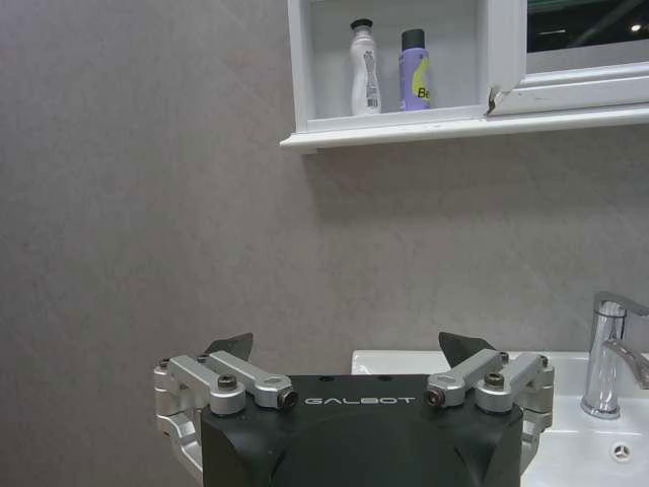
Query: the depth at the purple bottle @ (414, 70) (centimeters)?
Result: about 57.7 centimeters
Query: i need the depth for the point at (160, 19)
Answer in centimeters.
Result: about 70.7 centimeters
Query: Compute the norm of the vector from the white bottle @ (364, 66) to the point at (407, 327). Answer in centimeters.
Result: about 44.2 centimeters
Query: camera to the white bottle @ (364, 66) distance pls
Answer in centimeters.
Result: about 59.3 centimeters
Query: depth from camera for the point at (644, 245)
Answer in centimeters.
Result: about 62.3 centimeters
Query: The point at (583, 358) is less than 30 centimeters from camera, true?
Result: no
